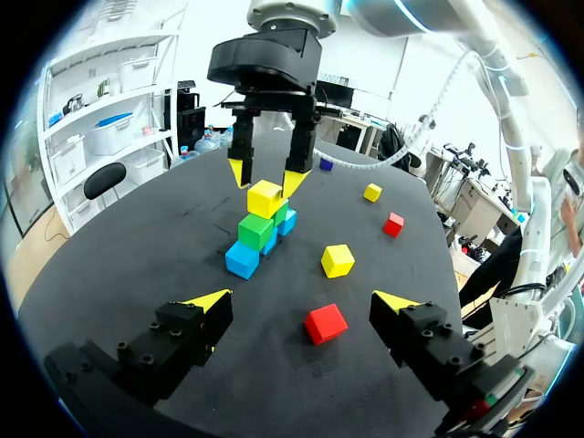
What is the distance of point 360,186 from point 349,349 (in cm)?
39.9

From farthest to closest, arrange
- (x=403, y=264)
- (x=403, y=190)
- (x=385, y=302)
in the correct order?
(x=403, y=190) > (x=403, y=264) > (x=385, y=302)

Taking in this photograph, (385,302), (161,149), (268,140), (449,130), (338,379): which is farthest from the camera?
(449,130)

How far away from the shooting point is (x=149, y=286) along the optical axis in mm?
173

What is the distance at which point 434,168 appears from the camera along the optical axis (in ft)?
6.847

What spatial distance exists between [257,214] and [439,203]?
2.725m

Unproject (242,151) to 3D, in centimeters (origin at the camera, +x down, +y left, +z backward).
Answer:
(-7.9, 6.5, -19.6)

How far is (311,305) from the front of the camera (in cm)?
21.0

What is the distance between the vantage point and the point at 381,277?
10.17 inches

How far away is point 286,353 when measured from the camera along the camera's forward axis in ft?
0.526

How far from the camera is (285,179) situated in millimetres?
198

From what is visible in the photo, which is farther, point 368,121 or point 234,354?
point 368,121

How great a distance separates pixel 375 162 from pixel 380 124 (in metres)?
2.099

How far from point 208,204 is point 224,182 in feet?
0.280

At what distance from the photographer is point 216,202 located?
1.060 feet

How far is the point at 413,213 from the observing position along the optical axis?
0.436 metres

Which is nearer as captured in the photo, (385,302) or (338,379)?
(385,302)

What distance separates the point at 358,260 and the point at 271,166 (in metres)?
0.322

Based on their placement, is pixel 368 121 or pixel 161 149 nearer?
pixel 161 149

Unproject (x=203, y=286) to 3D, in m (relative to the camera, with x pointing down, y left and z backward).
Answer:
(0.075, 0.116, -0.198)

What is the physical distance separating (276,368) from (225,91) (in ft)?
8.965

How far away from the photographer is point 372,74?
7.178 ft

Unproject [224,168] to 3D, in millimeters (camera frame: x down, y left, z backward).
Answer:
(-133, 187, -428)
